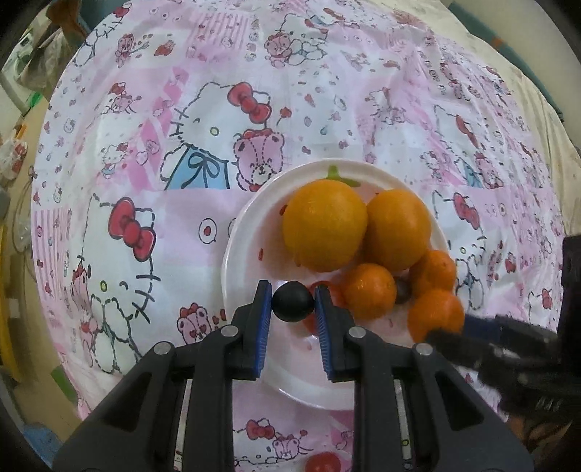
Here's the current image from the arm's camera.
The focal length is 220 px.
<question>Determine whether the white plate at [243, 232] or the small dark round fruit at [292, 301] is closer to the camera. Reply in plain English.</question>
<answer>The small dark round fruit, I think.</answer>
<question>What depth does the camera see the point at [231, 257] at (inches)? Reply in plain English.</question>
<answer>5.5 in.</answer>
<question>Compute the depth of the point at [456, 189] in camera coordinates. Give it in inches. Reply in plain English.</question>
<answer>Somewhere near 8.1 in.</answer>
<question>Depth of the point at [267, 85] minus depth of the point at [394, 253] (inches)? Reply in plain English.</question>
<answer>2.2 in farther.</answer>
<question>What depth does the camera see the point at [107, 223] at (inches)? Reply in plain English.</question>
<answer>Close to 4.7 in.</answer>
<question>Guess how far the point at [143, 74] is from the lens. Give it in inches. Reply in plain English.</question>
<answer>Maybe 6.5 in.</answer>
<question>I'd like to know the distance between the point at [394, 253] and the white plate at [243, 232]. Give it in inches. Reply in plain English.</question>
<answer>My estimate is 4.2 in.</answer>
